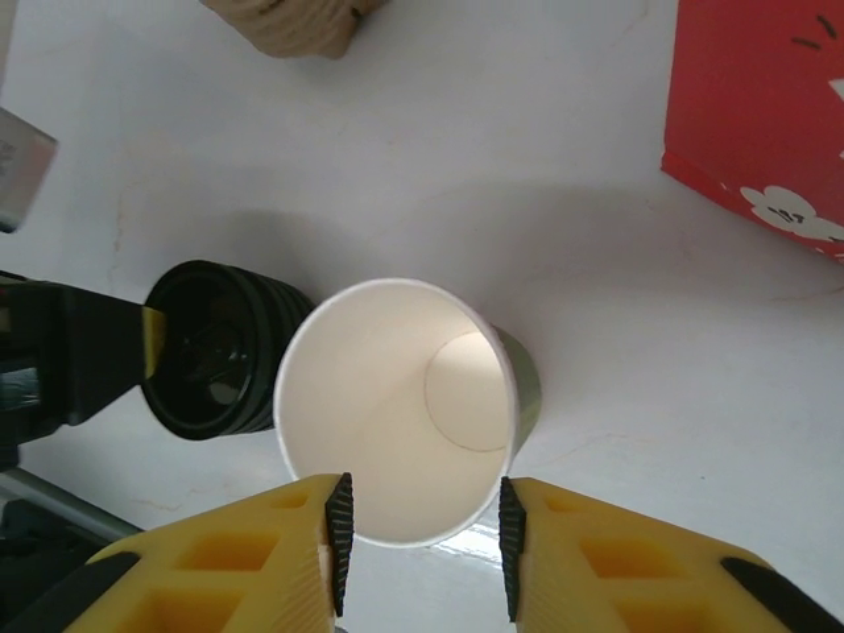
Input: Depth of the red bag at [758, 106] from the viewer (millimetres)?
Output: 135 mm
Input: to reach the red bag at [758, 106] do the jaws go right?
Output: yep
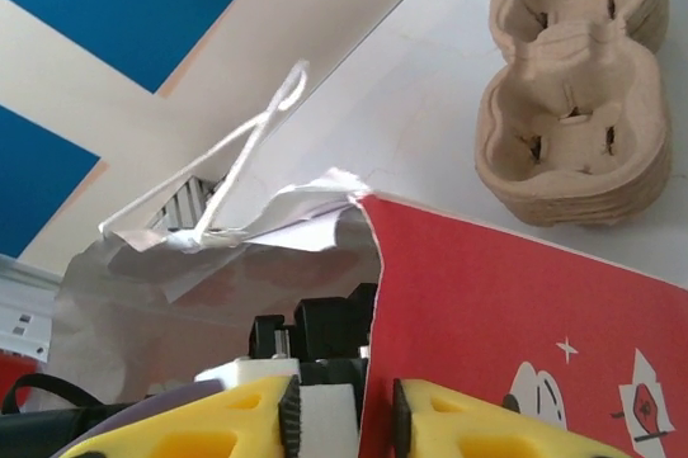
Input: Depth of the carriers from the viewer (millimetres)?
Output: 319 mm
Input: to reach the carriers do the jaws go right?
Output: yep
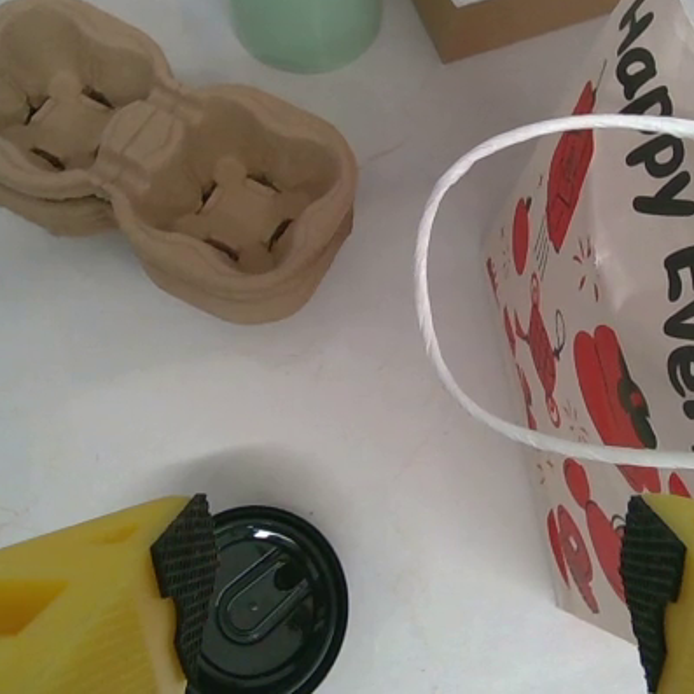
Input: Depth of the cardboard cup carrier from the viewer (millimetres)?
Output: 337 mm
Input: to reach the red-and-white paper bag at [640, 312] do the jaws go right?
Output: yep
